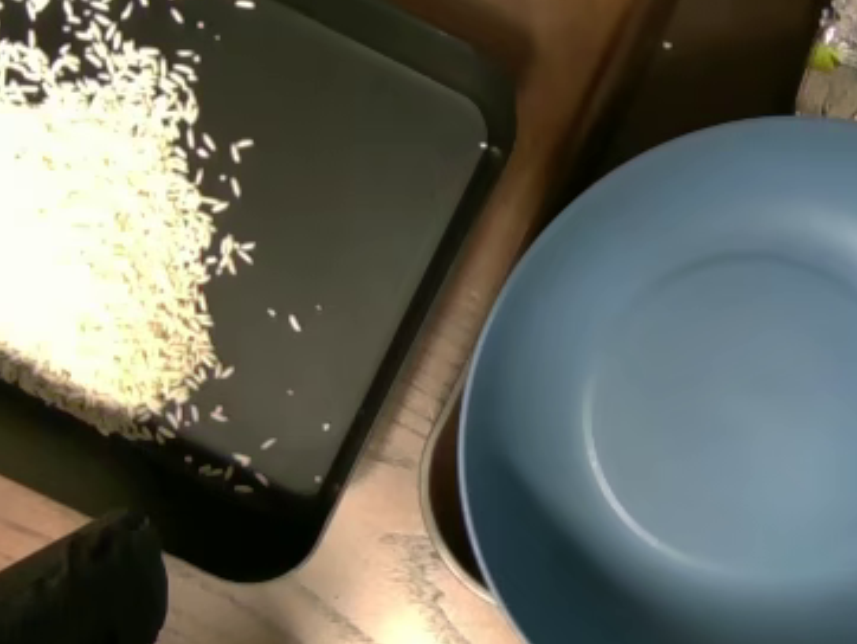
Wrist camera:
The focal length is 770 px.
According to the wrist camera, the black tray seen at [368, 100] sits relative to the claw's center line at 1 cm up.
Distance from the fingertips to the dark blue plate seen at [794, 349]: 21 cm.
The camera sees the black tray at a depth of 27 cm.
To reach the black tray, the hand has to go left.
